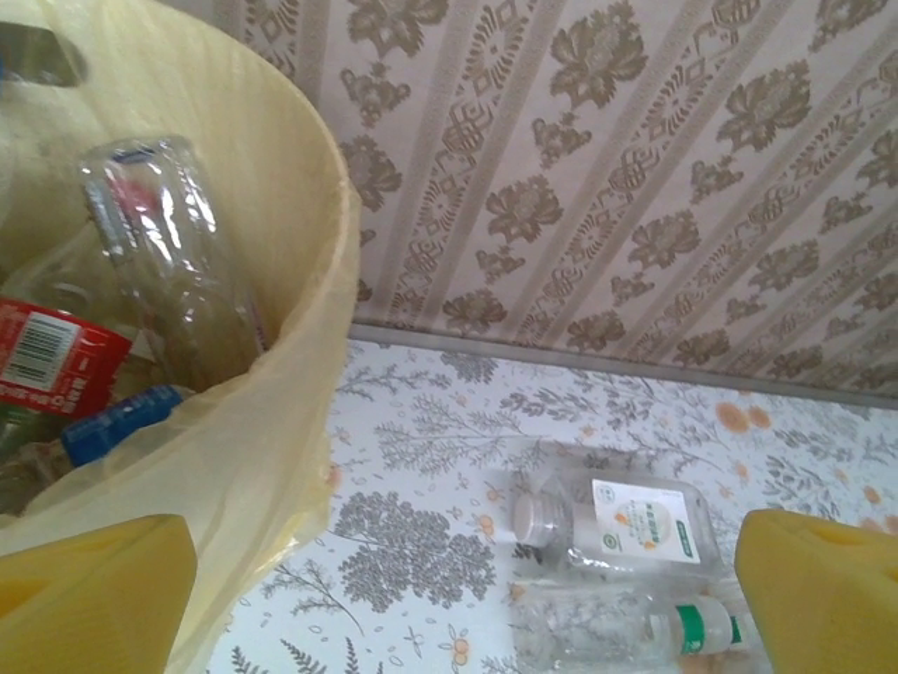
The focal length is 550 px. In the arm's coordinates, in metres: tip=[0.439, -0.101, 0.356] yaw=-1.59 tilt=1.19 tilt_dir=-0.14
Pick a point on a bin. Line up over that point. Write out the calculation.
Bin: pixel (242, 464)
Going straight down, the gripper lands: below the image
Offset right in the image: about -0.046 m
Offset up in the image: about 0.037 m
Image right, in the arm's axes = (cos(yaw), sin(yaw)) = (cos(-1.59), sin(-1.59)) = (-0.019, -1.000)
Image up, in the arm's axes = (-sin(yaw), cos(yaw)) = (1.000, -0.019)
Move = offset right * image right + offset up * image up = -0.046 * (-0.019, -1.000) + 0.037 * (1.000, -0.019) = (0.038, 0.045) m
New position = tip + move = (0.439, -0.101) + (0.038, 0.045) = (0.477, -0.056) m
Distance to move = sqrt(0.038^2 + 0.045^2) = 0.059 m
Lined up before the move (within 0.02 m)? 0.059 >= 0.02, so no
